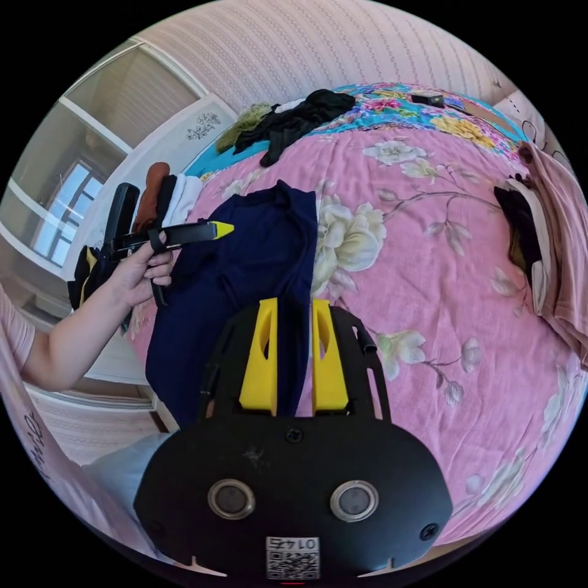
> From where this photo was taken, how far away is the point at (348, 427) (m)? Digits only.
0.045
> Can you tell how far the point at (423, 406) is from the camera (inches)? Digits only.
4.3
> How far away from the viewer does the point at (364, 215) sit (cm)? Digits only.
19.9
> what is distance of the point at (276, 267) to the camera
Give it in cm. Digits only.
22.6
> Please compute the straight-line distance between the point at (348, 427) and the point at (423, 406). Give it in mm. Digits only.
127
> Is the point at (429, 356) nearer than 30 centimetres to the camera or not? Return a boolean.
true
